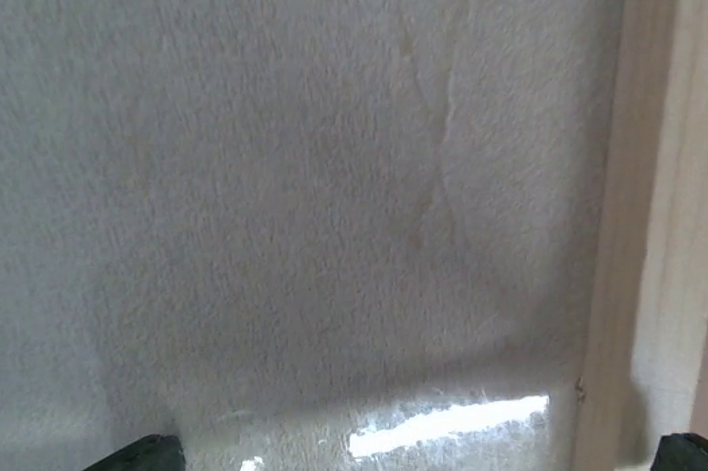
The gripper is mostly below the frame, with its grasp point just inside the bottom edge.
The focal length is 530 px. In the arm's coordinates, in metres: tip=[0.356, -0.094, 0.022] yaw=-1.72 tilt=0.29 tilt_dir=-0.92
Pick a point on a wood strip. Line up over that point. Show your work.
Wood strip: at (693, 11)
Spot straight below the gripper: (408, 435)
Error right in the image ≈ 0.044 m
Error up in the image ≈ 0.076 m
Image right, in the arm's axes = (cos(yaw), sin(yaw)) = (cos(-1.72), sin(-1.72)) = (-0.149, -0.989)
Image up, in the arm's axes = (-sin(yaw), cos(yaw)) = (0.989, -0.149)
Move = error right × image right + error up × image up = 0.044 × (-0.149, -0.989) + 0.076 × (0.989, -0.149) = (0.069, -0.055) m
Target = tip + move = (0.356, -0.094) + (0.069, -0.055) = (0.425, -0.149) m
Length of the move = √(0.069² + (-0.055)²) = 0.088 m
Lined up before the move (within 0.02 m)? 0.088 ≥ 0.02, so no
